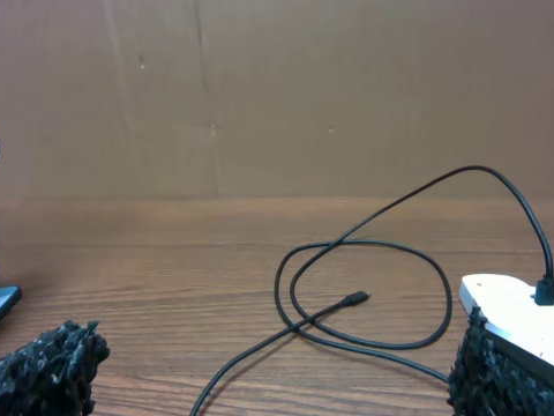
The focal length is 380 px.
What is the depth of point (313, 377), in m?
0.306
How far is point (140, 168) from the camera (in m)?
0.653
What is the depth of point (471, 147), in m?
0.577
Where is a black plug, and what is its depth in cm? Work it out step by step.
Pixel: (548, 284)
Endpoints: (544, 306), (549, 276)
Span in the image = √((549 - 544)² + (306 - 276)²) = 30 px
Physical span ≈ 2.4 cm
Distance from the camera = focal length · physical span / span in the image = 380 · 2.4 / 30 = 30.4 cm
